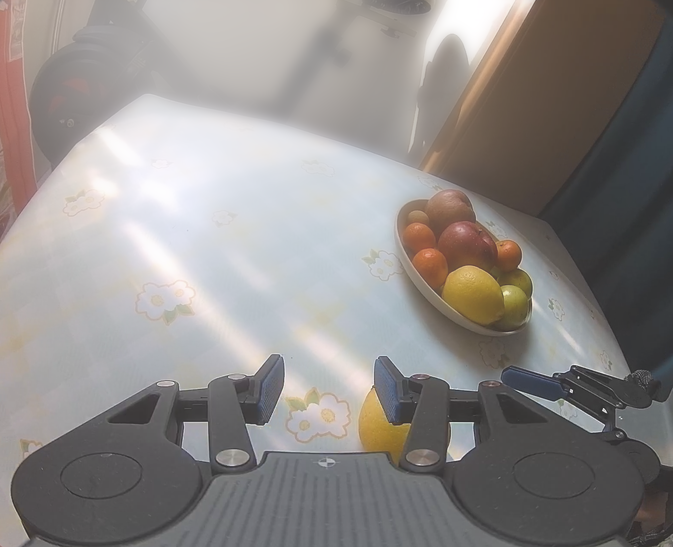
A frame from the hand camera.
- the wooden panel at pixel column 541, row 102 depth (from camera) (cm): 40.3
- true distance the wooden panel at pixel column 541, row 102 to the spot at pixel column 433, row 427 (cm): 56.8
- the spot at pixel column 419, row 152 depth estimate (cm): 59.6
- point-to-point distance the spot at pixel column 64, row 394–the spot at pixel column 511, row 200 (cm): 70.6
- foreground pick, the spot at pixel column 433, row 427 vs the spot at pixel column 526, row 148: spot at pixel column 433, row 427
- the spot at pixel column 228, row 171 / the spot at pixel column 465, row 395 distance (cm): 29.7
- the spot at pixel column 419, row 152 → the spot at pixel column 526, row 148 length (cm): 21.4
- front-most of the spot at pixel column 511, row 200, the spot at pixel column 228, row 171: spot at pixel column 228, row 171
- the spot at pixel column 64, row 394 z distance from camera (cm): 12.5
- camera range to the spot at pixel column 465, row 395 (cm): 9.2
